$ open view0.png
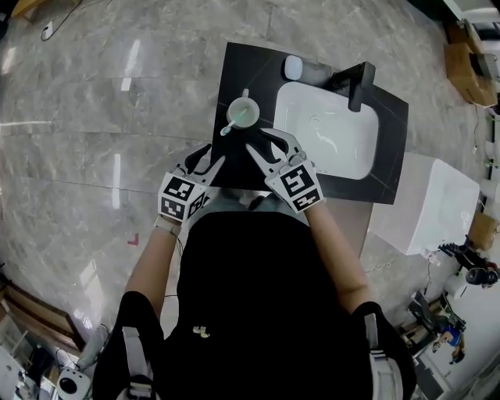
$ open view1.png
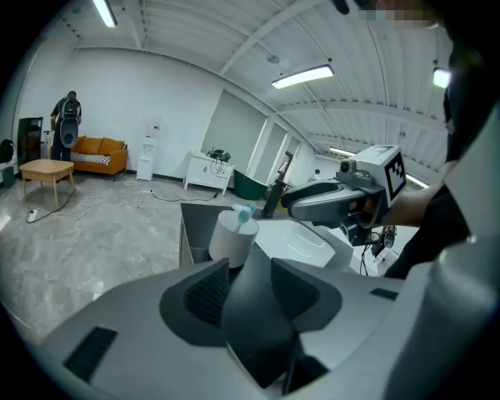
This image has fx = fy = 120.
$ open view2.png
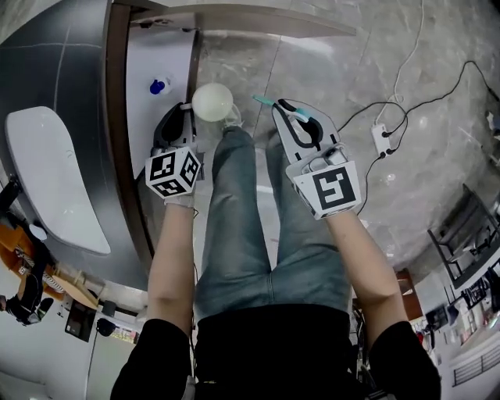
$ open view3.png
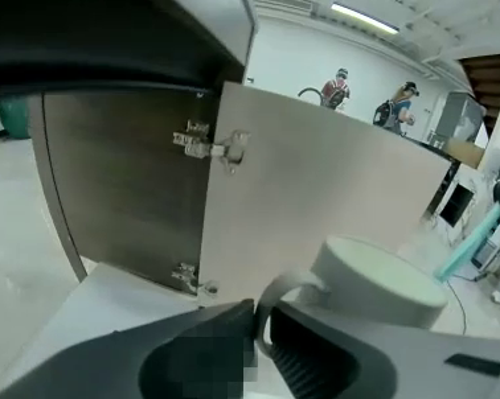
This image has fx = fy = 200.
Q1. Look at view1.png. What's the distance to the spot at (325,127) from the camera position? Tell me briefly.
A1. Maybe 111.4 in.

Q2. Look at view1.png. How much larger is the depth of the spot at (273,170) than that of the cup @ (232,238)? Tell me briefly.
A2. It's 158.1 in deeper.

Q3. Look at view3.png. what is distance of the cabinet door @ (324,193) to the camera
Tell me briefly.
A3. Its depth is about 10.6 in.

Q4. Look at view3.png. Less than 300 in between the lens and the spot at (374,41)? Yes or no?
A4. Yes.

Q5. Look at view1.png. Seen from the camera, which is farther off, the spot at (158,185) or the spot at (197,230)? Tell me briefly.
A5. The spot at (158,185), I'd say.

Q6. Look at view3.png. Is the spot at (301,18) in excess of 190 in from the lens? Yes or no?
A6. No.

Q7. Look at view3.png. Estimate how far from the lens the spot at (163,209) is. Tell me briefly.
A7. Around 13.4 in.

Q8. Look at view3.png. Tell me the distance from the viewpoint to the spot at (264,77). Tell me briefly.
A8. That's 155.3 in.

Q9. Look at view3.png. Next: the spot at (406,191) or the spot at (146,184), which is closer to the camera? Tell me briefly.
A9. The spot at (406,191) is closer.

